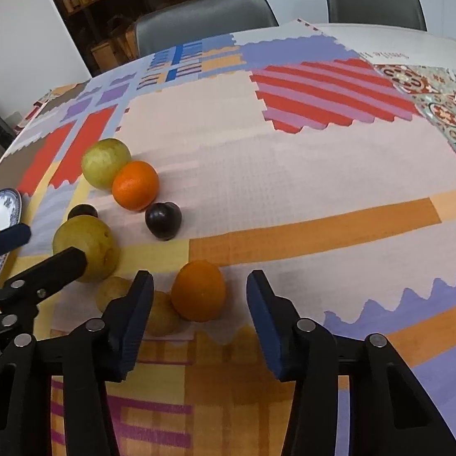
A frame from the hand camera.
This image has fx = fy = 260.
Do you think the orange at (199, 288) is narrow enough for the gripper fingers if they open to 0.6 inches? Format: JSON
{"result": false}
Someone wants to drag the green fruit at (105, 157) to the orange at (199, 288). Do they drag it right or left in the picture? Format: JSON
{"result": "right"}
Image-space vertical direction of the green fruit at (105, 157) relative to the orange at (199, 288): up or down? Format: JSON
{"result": "up"}
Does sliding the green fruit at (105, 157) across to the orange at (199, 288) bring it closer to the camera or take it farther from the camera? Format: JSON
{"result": "closer"}
